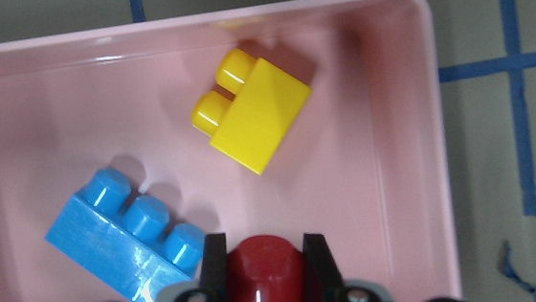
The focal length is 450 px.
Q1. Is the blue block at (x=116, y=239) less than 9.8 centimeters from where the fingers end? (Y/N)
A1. N

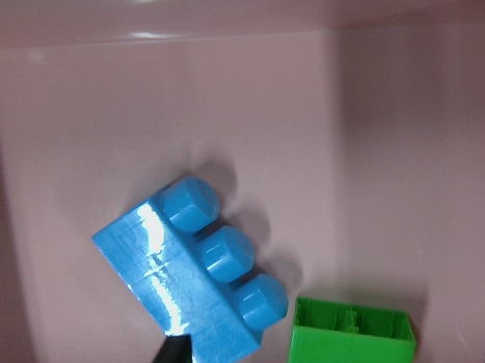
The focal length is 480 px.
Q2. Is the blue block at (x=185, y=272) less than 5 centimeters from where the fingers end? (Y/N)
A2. N

